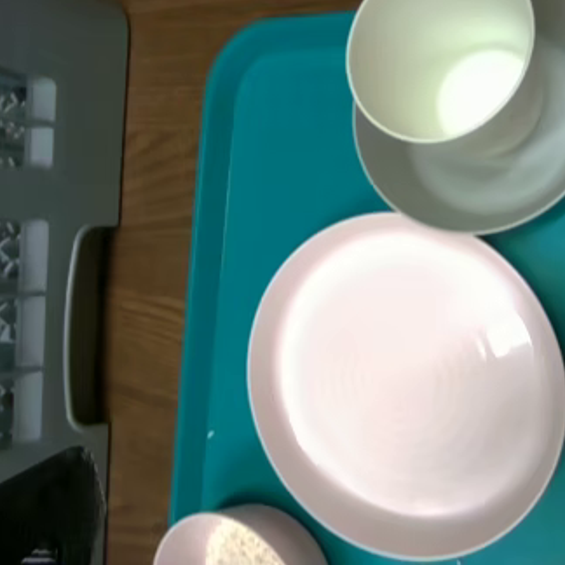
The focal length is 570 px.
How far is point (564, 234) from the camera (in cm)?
28.2
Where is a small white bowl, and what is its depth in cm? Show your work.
Pixel: (243, 564)
Edges: (159, 546), (318, 546)
Size in the image = 318 - 159 = 159 px
Physical size ~ 10.1 cm
Distance = focal length * physical size / size in the image = 570 * 10.1 / 159 = 36.2 cm
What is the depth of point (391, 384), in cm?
32.2
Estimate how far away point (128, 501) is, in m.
0.432
